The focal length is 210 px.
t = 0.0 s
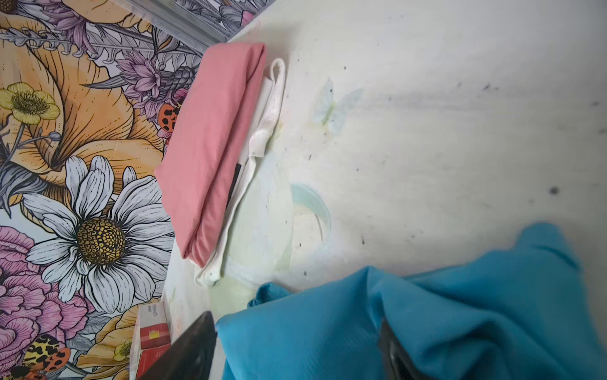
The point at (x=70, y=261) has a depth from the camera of 44 cm.
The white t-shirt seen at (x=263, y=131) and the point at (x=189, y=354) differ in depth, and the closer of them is the point at (x=189, y=354).
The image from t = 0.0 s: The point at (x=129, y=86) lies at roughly 43 cm from the camera.
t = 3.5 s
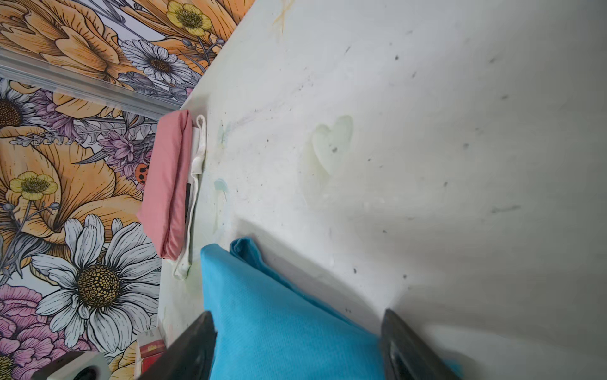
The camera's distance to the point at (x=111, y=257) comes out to 55 cm.
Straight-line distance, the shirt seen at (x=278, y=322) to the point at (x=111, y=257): 64 cm.
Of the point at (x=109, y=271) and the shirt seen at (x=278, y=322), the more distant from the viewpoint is the point at (x=109, y=271).
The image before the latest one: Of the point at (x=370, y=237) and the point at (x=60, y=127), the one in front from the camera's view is the point at (x=370, y=237).
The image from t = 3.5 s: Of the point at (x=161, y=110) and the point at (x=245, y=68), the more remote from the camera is the point at (x=161, y=110).
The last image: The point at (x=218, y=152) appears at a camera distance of 30 cm.
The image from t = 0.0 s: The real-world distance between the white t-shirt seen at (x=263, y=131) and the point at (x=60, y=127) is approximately 43 cm.
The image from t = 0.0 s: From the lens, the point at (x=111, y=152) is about 43 cm away.
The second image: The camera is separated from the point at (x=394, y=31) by 11 cm.
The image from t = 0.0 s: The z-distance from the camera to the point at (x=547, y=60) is 8 cm.
